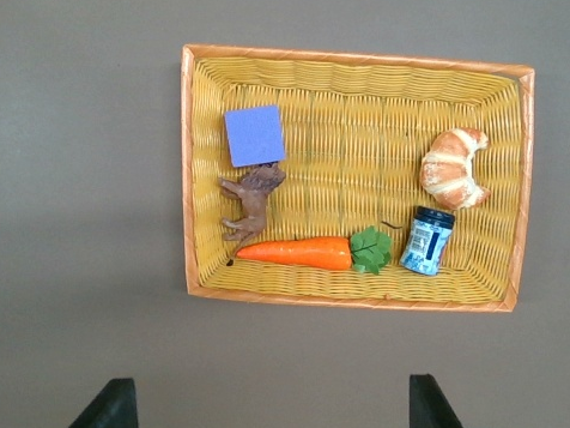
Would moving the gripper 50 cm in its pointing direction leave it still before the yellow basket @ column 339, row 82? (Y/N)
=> N
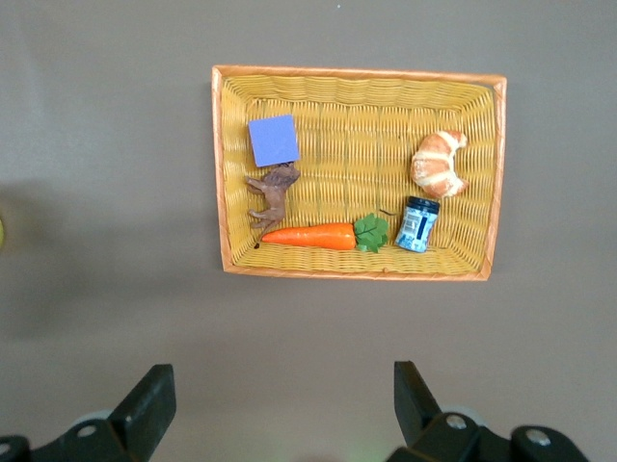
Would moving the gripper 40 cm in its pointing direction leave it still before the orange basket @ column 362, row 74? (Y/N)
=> N
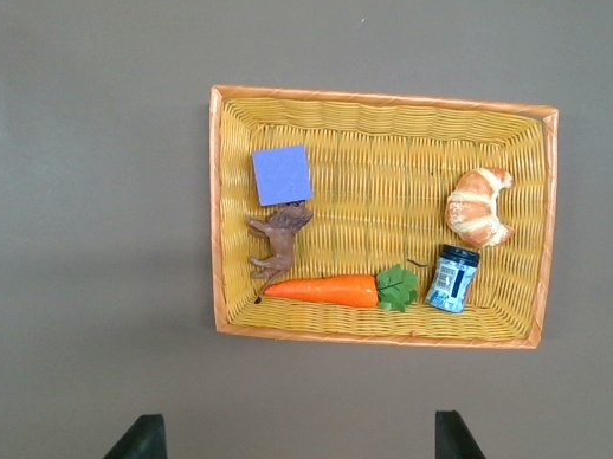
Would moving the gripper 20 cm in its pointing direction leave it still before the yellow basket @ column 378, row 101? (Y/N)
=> Y
